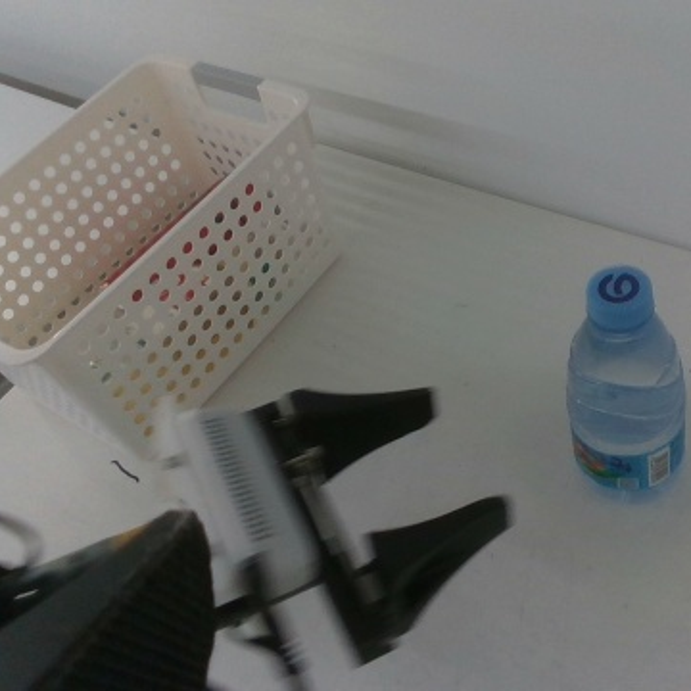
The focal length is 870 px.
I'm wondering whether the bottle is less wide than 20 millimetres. No.
